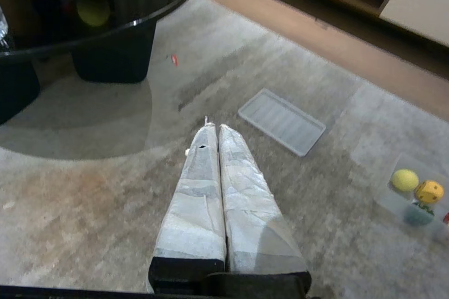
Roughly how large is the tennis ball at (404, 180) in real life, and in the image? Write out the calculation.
Real size ~ 6.7 cm
Opposite edges: (404, 169), (404, 191)
Size in the image = 191 - 169 = 22 px
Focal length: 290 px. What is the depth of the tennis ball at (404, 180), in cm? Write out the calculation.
Depth = focal length * real size / size in the image = 290 * 6.7 / 22 = 88.3 cm
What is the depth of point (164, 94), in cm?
105.0
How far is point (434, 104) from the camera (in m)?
1.196
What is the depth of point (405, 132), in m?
1.065
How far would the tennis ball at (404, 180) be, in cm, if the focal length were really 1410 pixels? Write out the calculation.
Depth = focal length * real size / size in the image = 1410 * 6.7 / 22 = 429.4 cm
